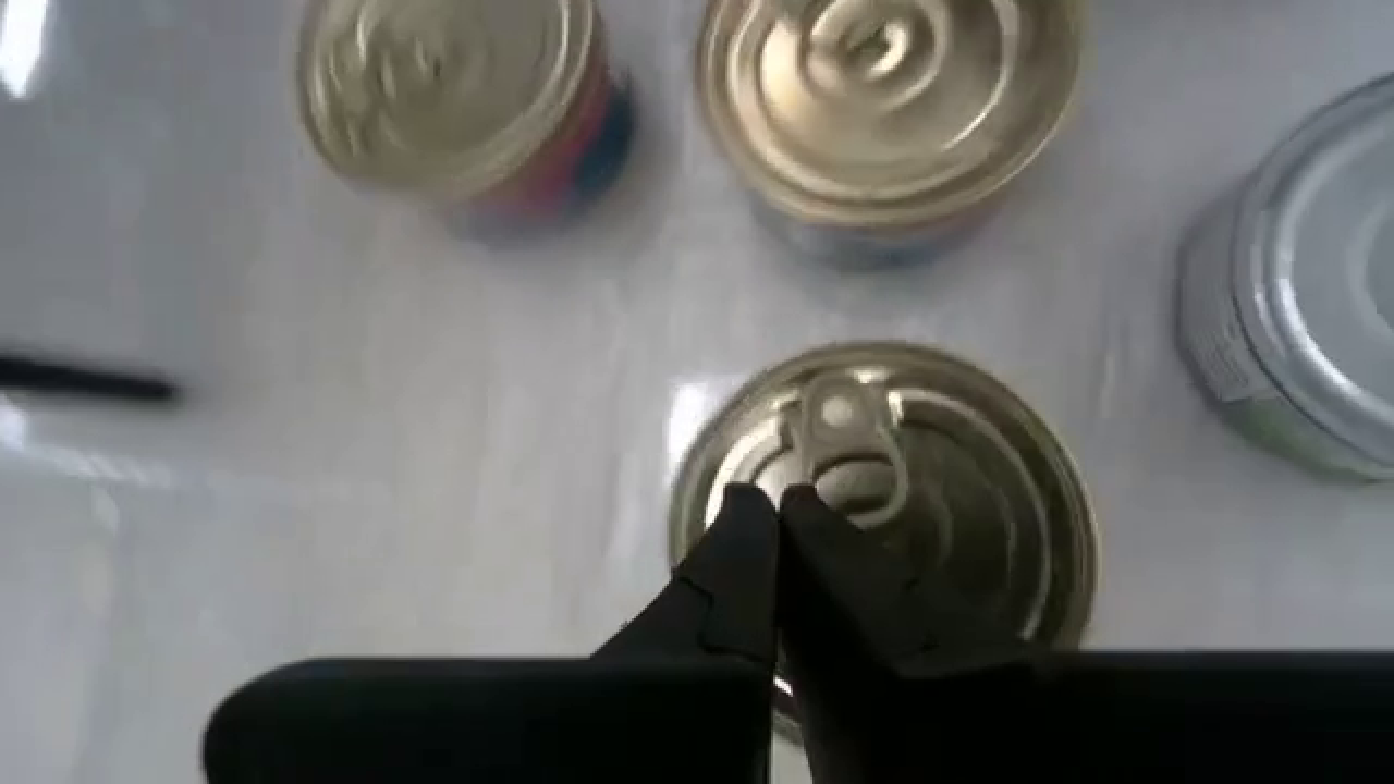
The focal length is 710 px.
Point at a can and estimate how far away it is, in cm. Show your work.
Position in the image: (887, 101)
Endpoints: (713, 130), (1055, 130)
Apparent size = 1055 - 713 = 342 px
Real size ≈ 7.6 cm
Distance from the camera = focal length * real size / apparent size = 710 * 7.6 / 342 = 15.8 cm
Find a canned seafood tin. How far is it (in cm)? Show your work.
Position in the image: (467, 109)
Endpoints: (303, 115), (630, 115)
Apparent size = 630 - 303 = 327 px
Real size ≈ 9.1 cm
Distance from the camera = focal length * real size / apparent size = 710 * 9.1 / 327 = 19.8 cm
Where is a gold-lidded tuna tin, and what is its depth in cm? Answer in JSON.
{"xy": [874, 421], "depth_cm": 13.6}
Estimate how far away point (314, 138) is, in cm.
19.4
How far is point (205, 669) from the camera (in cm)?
22.8
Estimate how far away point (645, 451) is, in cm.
20.7
